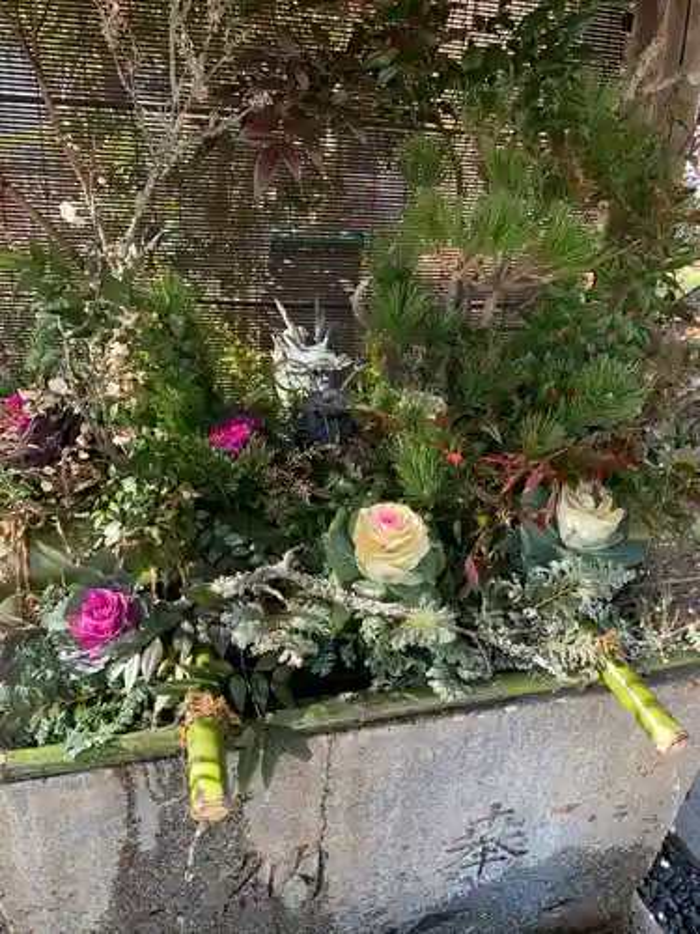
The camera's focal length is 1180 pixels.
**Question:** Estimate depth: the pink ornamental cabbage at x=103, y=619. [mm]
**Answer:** 1499 millimeters

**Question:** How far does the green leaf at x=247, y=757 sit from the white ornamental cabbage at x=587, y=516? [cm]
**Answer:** 55.5 centimeters

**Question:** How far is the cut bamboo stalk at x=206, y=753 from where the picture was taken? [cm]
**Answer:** 144.0 centimeters

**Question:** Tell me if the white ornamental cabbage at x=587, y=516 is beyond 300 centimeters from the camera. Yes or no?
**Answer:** no

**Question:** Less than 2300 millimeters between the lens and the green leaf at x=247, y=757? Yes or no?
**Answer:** yes

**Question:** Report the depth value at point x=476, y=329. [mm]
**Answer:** 1715 millimeters

